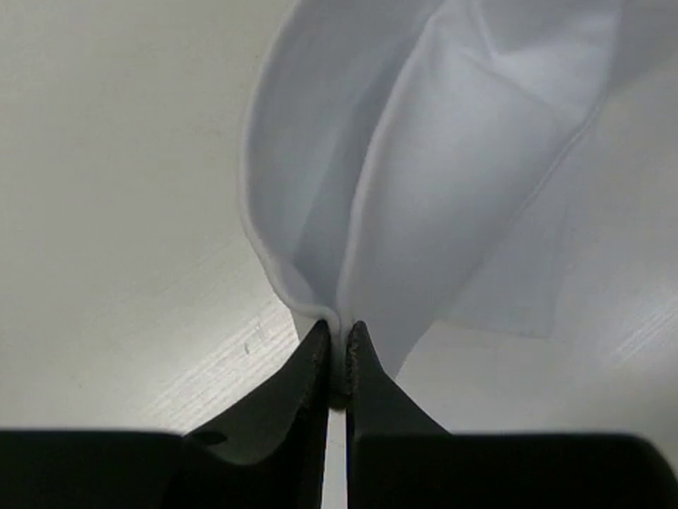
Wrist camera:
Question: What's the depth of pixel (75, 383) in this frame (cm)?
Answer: 41.3 cm

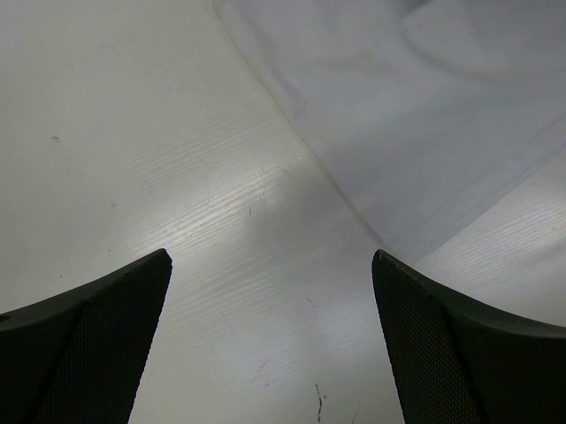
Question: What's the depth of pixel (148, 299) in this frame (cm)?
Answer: 12.4 cm

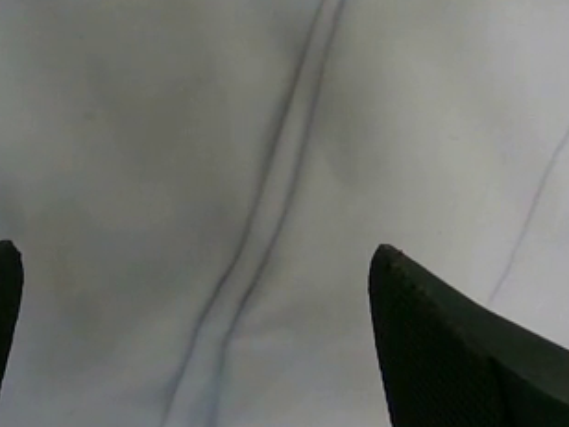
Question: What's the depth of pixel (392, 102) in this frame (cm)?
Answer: 16.7 cm

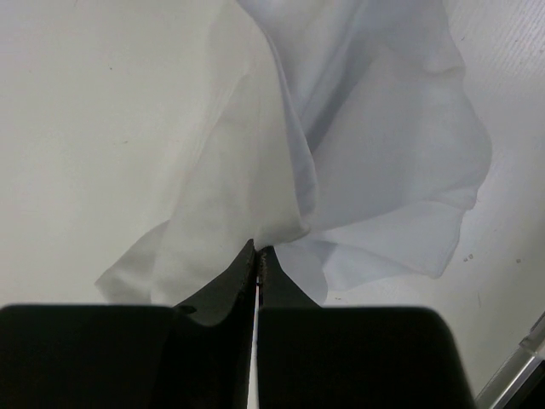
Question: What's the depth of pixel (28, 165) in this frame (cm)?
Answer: 33.6 cm

